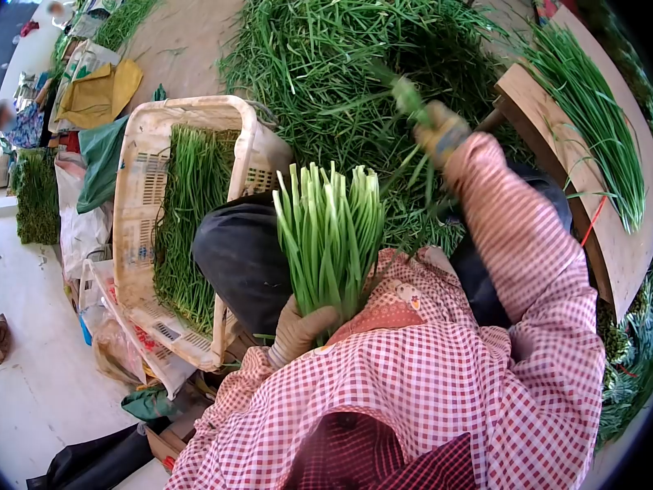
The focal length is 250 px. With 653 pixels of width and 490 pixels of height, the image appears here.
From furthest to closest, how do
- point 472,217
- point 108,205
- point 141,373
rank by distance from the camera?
point 108,205 > point 141,373 > point 472,217

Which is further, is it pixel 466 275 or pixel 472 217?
pixel 466 275

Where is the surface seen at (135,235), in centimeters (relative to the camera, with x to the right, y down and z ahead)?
(-63.5, -2.8, 66.1)

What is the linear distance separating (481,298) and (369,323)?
176 millimetres

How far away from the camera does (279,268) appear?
1.253ft

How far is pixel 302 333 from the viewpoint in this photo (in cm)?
30.6

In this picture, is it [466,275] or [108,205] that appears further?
[108,205]

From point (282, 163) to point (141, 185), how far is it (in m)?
0.474

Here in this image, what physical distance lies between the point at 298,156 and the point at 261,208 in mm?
406

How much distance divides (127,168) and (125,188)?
6.4 centimetres

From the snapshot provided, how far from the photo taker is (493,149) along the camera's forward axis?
0.243 meters

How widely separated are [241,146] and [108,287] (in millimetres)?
816

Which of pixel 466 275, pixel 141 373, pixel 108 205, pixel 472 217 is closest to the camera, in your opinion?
pixel 472 217

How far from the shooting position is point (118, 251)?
1.979 feet

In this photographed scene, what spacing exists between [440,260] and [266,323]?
0.301m

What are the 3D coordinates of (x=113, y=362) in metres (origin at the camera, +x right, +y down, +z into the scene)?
(-0.830, 0.480, 0.641)

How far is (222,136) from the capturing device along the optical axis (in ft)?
2.062

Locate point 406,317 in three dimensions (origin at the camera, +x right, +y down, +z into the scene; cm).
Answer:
(10.0, 8.9, 29.2)

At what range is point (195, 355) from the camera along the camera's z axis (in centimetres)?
57.6

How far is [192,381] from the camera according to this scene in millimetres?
943

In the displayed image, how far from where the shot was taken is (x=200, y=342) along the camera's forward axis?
63.6cm

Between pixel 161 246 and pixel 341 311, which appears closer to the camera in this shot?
pixel 341 311

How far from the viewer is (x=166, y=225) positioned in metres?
0.734
